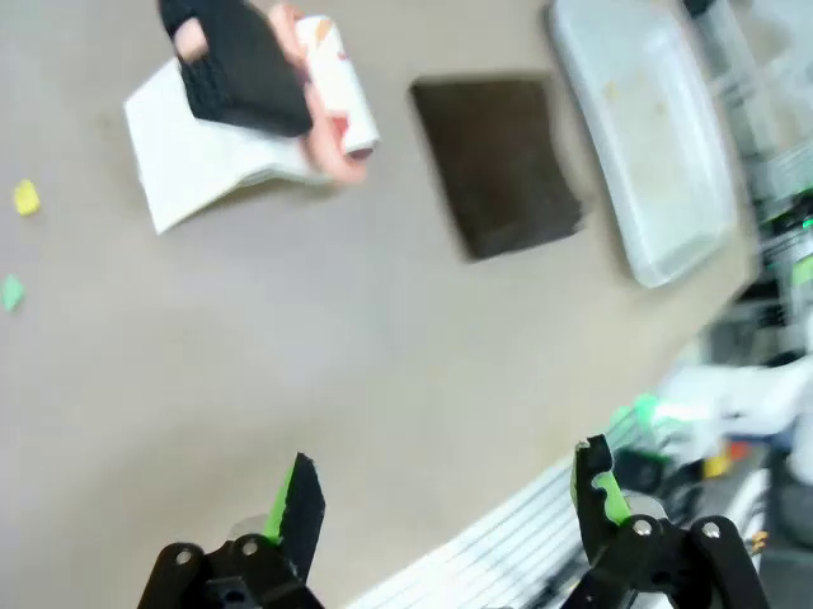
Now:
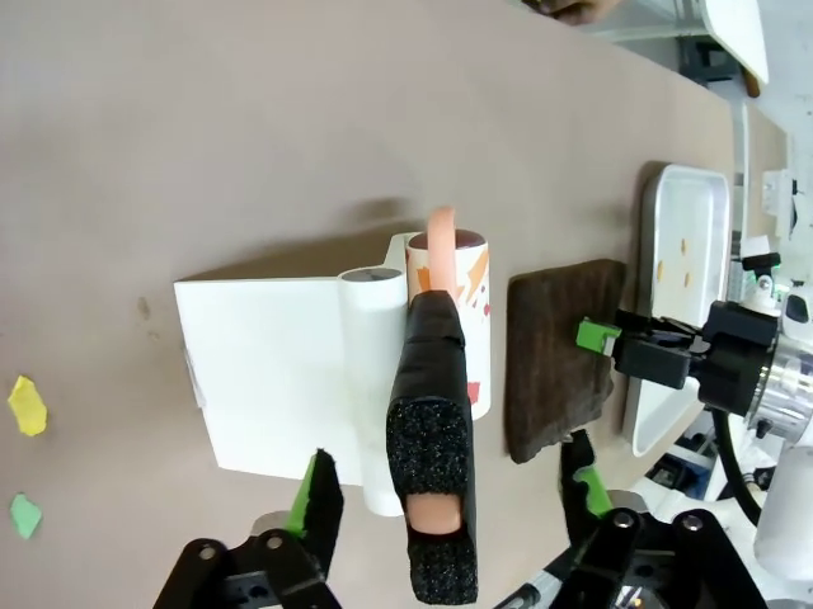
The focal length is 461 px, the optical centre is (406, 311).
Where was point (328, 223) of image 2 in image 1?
hidden
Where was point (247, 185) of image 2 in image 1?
[166, 56]
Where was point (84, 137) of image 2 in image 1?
[71, 52]
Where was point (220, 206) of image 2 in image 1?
[151, 68]
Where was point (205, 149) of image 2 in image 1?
[139, 43]
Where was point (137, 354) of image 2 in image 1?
[102, 158]
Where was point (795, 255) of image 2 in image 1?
out of view
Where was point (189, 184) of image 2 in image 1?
[132, 61]
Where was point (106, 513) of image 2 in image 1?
[74, 285]
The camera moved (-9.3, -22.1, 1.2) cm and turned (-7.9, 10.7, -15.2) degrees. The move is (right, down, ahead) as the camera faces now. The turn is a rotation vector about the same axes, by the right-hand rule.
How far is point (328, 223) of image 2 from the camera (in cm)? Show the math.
Same point in image 1: hidden, so can't triangulate
Depth by eye ≈ 23.7 cm
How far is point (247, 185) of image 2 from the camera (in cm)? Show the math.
Same point in image 1: (166, 56)
Lens distortion: too large to triangulate
Depth by eye ≈ 20.6 cm
